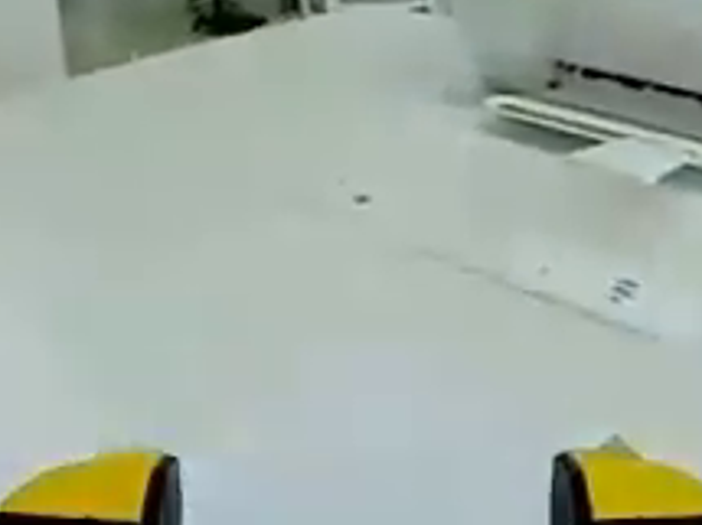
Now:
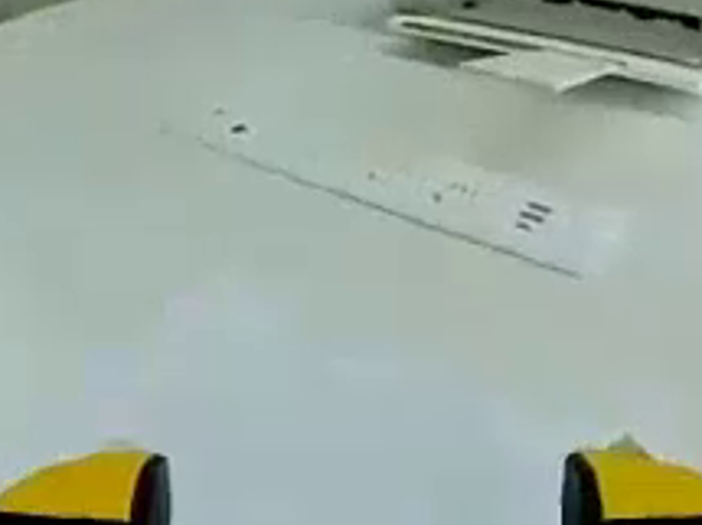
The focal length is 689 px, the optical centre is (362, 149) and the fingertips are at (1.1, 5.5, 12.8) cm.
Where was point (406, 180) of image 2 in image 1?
[499, 256]
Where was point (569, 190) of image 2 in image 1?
[651, 269]
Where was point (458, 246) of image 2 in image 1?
[546, 317]
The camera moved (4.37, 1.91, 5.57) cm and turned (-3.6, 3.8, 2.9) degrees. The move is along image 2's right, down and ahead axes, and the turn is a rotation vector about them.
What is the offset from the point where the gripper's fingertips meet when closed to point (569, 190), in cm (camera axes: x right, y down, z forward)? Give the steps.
Same point in image 1: (651, 269)
Lens distortion: too large to triangulate
Estimated depth: about 35.7 cm
Right of the camera: about 11.1 cm
Down from the camera: about 2.2 cm
Offset = (right, down, depth) - fingertips = (11.1, 2.2, 35.7) - (1.1, 5.5, 12.8) = (10.0, -3.3, 22.9) cm
Between the fingers? no
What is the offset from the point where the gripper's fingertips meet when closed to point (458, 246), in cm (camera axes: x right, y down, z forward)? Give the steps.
Same point in image 1: (546, 317)
Lens distortion: too large to triangulate
Estimated depth: about 31.5 cm
Right of the camera = (x - centre x) * depth / focal length = (458 - 362) * 31.5 / 689 = 4.4 cm
Down from the camera = (y - centre y) * depth / focal length = (246 - 149) * 31.5 / 689 = 4.4 cm
Offset = (right, down, depth) - fingertips = (4.4, 4.4, 31.5) - (1.1, 5.5, 12.8) = (3.3, -1.1, 18.7) cm
Between the fingers? no
